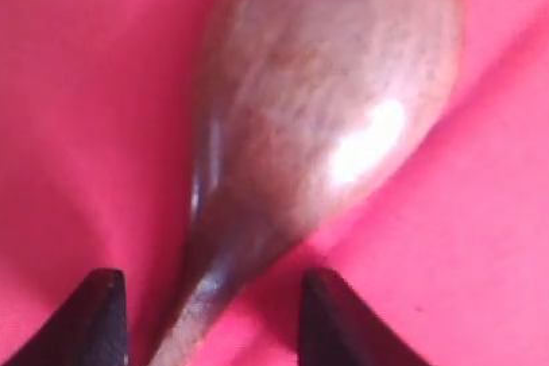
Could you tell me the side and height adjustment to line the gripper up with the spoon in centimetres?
right 1.8 and up 4.7

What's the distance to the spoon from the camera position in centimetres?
9.8

